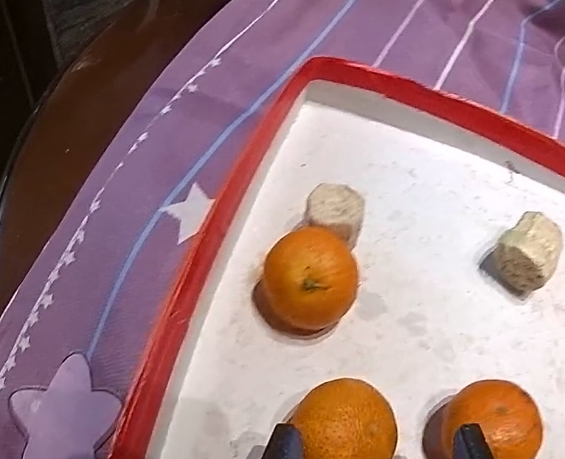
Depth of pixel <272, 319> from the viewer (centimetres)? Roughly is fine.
17 cm
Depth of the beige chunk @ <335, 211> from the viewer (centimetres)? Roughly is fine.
17 cm
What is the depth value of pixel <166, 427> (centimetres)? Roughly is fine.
14 cm
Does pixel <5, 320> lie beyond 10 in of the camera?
No
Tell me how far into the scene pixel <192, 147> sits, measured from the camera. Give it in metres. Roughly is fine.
0.22 m
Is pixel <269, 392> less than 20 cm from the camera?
Yes
